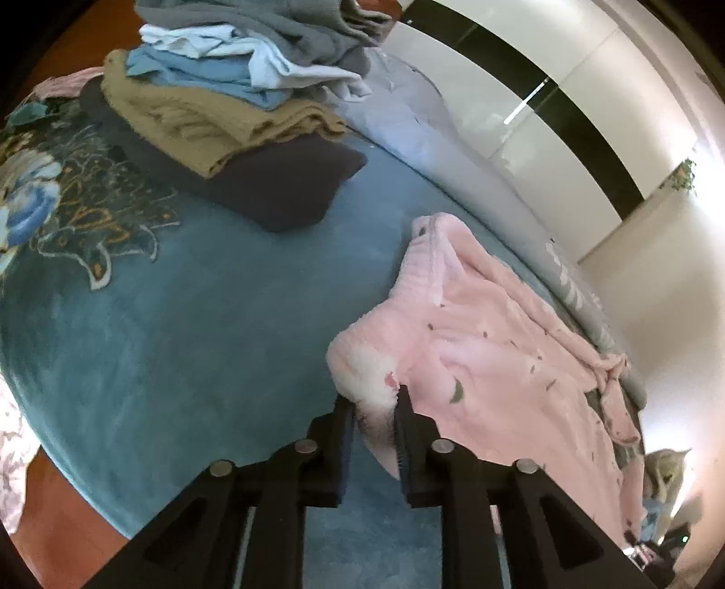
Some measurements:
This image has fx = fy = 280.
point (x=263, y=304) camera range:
17.1 centimeters
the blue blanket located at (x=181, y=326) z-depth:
13.4 centimeters
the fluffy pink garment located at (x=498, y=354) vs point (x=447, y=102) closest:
the fluffy pink garment located at (x=498, y=354)
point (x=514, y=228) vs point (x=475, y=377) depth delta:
35.7 centimeters
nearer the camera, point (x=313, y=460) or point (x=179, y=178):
point (x=313, y=460)
